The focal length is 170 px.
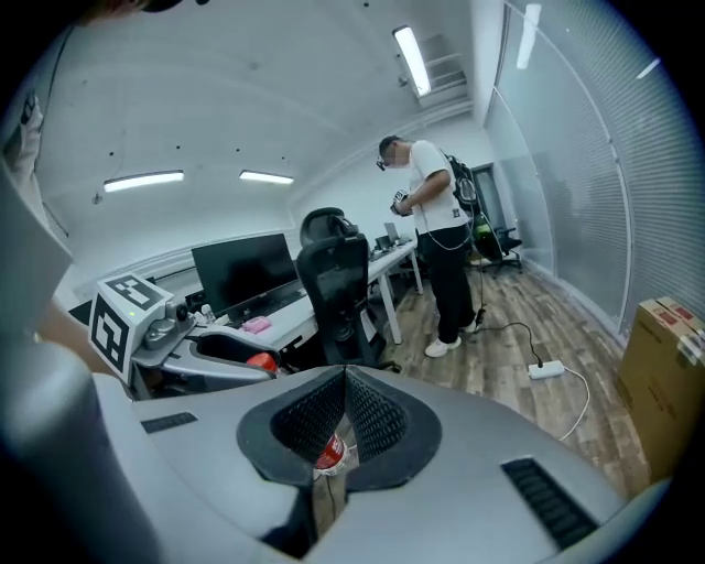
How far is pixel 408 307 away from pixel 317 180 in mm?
3501

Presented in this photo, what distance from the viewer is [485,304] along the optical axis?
1.41 m

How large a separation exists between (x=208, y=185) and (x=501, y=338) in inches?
190.30

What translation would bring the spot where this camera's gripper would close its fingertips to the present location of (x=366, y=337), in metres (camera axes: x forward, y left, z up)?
(0.690, -0.088, -0.217)

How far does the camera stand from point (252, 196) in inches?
135.62

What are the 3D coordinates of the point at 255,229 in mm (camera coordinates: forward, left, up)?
(3477, 2201, 1240)

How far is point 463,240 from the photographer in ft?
3.04

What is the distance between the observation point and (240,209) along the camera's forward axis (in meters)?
3.21

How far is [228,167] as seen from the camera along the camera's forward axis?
2363 millimetres

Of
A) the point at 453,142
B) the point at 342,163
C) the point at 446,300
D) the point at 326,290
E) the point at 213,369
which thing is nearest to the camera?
the point at 213,369

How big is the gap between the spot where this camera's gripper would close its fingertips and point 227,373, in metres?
0.10

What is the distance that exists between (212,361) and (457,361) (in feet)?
4.38

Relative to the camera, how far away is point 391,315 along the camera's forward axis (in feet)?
4.65

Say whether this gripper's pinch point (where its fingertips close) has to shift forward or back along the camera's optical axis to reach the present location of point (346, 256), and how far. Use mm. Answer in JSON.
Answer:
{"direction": "forward", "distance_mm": 663}

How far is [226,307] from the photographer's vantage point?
753mm

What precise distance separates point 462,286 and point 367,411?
1.25 metres

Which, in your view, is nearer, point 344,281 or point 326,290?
point 326,290

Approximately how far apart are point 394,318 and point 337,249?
0.97 m

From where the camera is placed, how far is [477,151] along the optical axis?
6.754ft

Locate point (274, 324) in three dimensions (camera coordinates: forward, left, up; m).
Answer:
(0.651, 0.312, -0.173)

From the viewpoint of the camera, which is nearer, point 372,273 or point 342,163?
point 372,273

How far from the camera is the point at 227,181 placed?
2675mm

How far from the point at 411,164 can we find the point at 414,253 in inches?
62.69

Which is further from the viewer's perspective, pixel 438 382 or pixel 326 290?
pixel 438 382

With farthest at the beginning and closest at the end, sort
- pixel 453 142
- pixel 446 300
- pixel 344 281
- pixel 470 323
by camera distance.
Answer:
pixel 453 142, pixel 470 323, pixel 446 300, pixel 344 281

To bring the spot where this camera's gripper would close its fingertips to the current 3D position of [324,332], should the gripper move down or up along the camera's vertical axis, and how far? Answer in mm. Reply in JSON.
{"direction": "down", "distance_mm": 159}

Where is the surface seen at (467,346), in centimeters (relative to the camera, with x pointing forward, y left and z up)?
(108.2, -90.8, -49.0)
